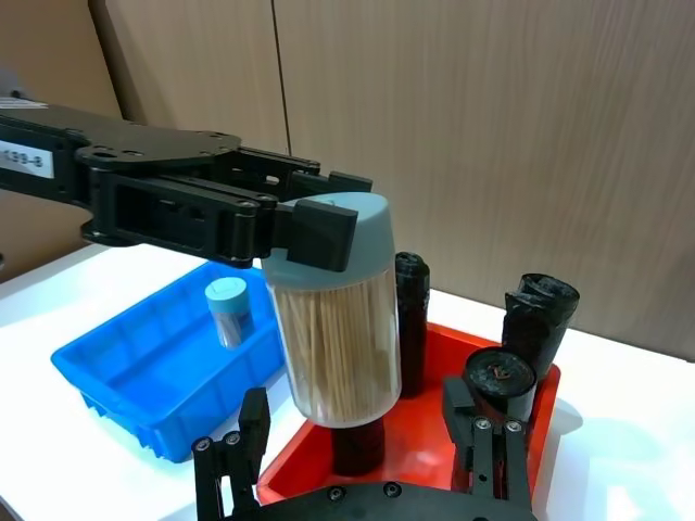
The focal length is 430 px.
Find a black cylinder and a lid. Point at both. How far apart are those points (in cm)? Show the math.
Black cylinder: pixel (411, 268), depth: about 39.4 cm
Lid: pixel (228, 295), depth: about 50.1 cm
Difference in the image plane: about 20.0 cm
Depth difference = 50.1 - 39.4 = 10.7 cm
Straight-line distance = sqrt(difference in the image plane^2 + depth difference^2) = sqrt(20.0^2 + 10.7^2) = 22.7 cm
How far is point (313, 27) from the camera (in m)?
0.555
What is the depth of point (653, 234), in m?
0.454
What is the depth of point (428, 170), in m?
0.561
